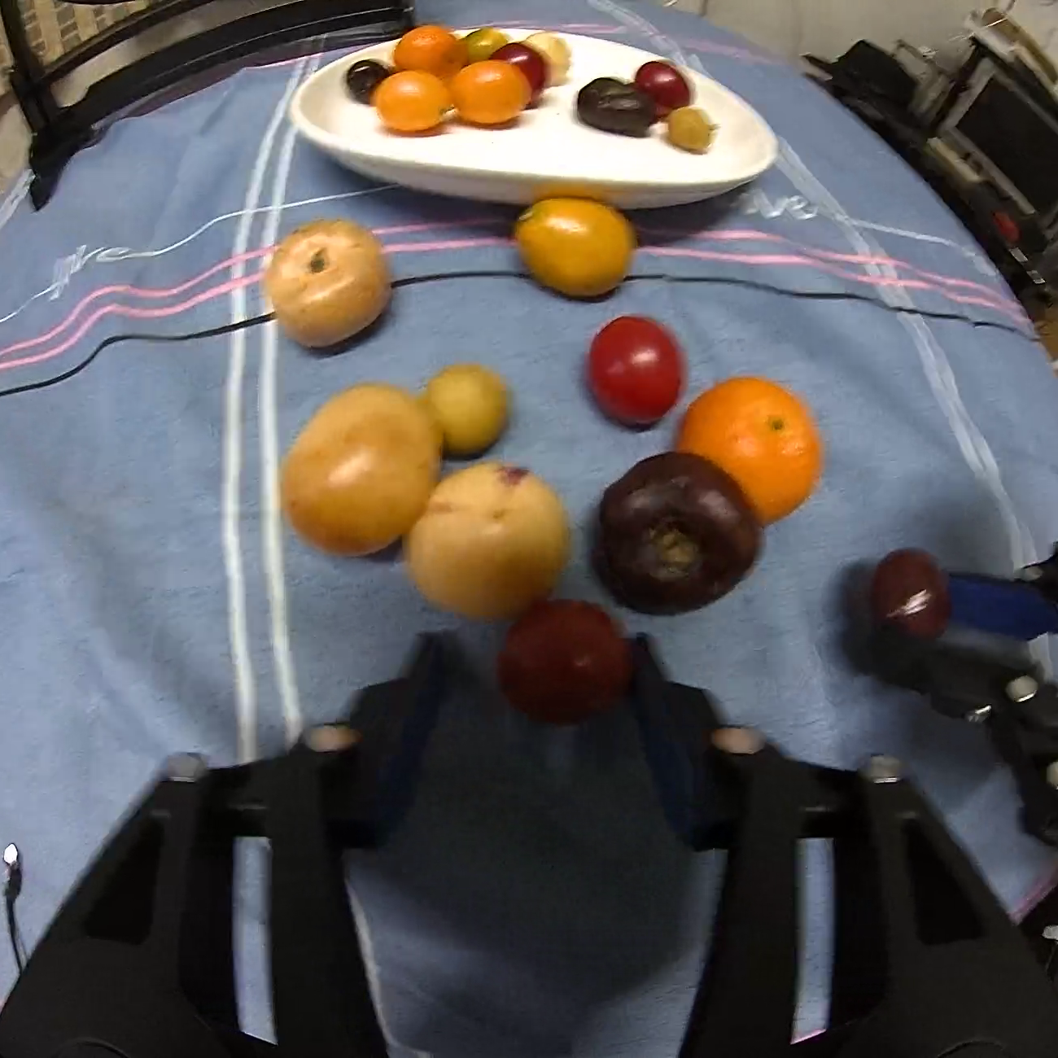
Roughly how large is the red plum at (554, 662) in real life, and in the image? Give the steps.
True size: about 3.1 cm
Endpoints: (496, 662), (631, 662)
Apparent size = 631 - 496 = 135 px
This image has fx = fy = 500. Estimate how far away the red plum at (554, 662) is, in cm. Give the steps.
Distance = focal length * true size / apparent size = 500 * 3.1 / 135 = 11.5 cm
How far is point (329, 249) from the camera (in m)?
0.138
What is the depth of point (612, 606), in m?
0.135
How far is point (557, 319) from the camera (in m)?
0.167
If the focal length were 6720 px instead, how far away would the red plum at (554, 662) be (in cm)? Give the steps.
Distance = focal length * true size / apparent size = 6720 * 3.1 / 135 = 154.3 cm
